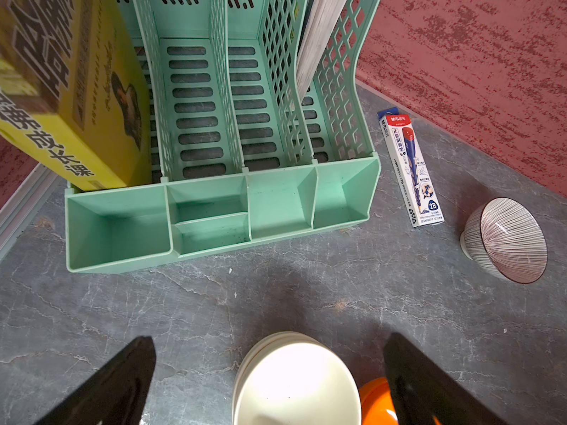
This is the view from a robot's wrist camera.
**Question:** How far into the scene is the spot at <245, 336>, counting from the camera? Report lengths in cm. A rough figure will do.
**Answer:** Estimated at 29 cm.

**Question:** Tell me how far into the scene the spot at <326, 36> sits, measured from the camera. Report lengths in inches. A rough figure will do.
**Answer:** The camera is 11 in from the spot at <326, 36>.

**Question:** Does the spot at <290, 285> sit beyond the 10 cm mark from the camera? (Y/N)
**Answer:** Y.

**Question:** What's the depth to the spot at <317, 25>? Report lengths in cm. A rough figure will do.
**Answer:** The depth is 25 cm.

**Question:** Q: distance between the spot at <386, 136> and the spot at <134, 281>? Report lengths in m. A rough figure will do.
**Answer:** Around 0.43 m, point to point.

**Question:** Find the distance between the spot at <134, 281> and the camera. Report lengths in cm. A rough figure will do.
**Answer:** Estimated at 27 cm.

